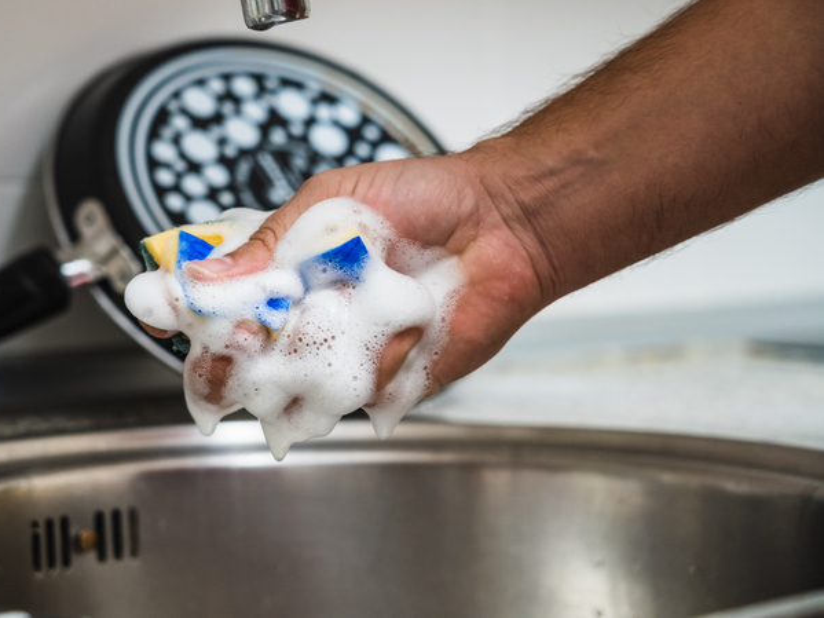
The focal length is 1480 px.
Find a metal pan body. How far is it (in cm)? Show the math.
Location: (212, 142)
Edges: (47, 189), (388, 95)
Size in pixels = √((388 - 47)² + (189 - 95)²) = 354 px
True size ≈ 20.0 cm
Distance = focal length × true size / size in pixels = 1480 × 20.0 / 354 = 83.6 cm
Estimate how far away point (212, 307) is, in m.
0.551
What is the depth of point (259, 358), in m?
0.564
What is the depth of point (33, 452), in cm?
69.9
